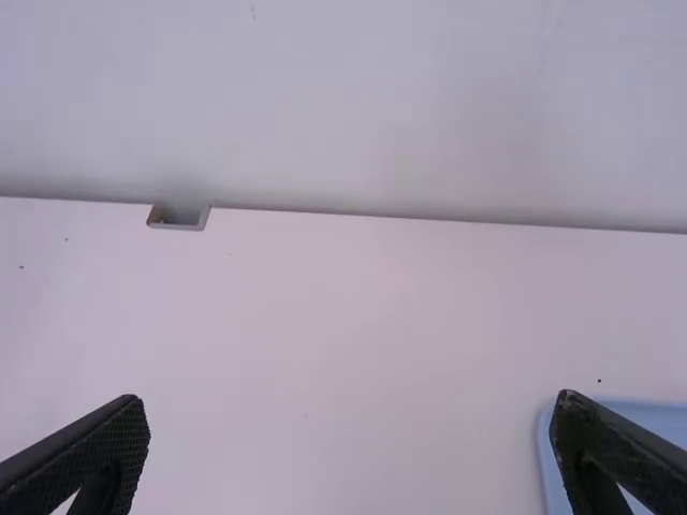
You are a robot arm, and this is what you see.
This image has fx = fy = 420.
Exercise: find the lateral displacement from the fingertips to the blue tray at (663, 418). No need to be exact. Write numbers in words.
Right two hundred fifty-five millimetres

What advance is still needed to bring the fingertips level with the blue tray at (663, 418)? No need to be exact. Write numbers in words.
One hundred seventy-seven millimetres

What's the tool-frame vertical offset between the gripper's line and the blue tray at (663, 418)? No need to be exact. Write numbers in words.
Down one hundred eighty-seven millimetres

